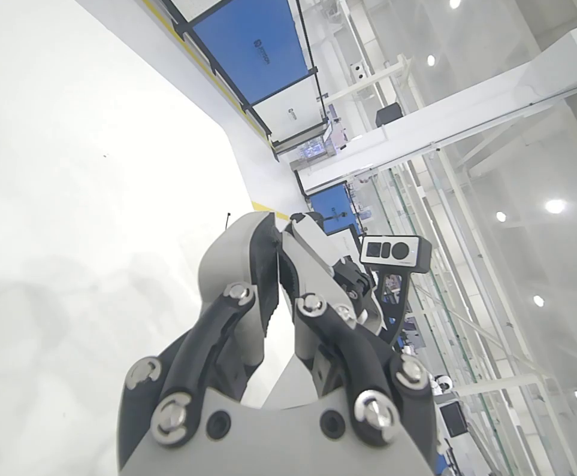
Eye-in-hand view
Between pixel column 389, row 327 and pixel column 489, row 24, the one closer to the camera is pixel column 389, row 327.
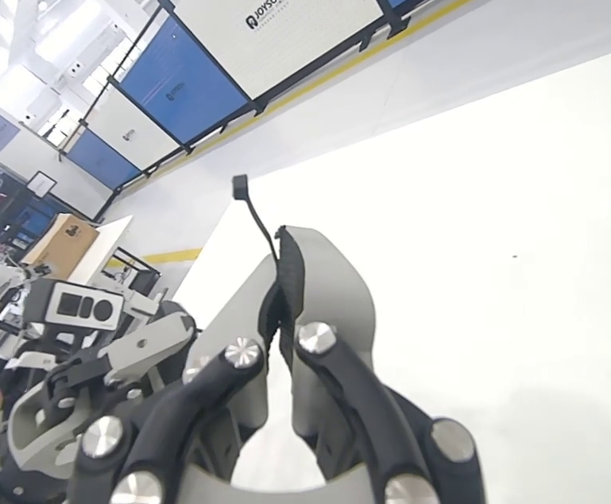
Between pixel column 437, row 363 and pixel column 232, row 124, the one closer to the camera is pixel column 437, row 363.
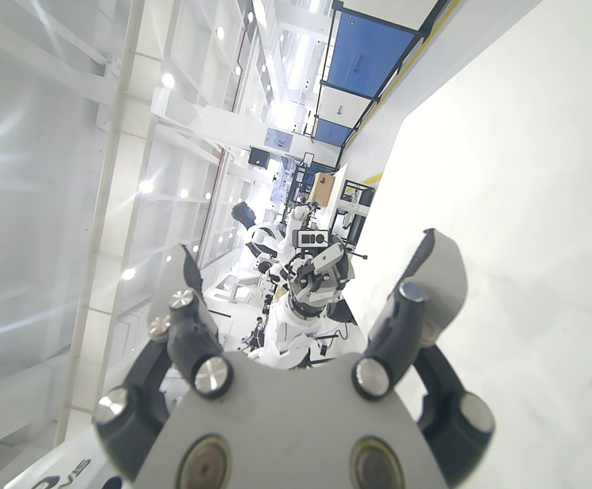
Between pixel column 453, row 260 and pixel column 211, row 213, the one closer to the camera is pixel column 453, row 260.
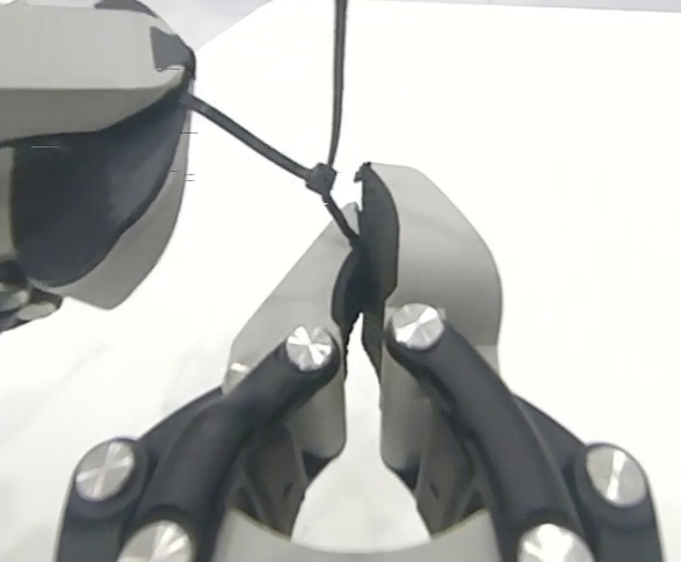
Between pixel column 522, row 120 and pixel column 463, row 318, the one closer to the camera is pixel column 463, row 318.
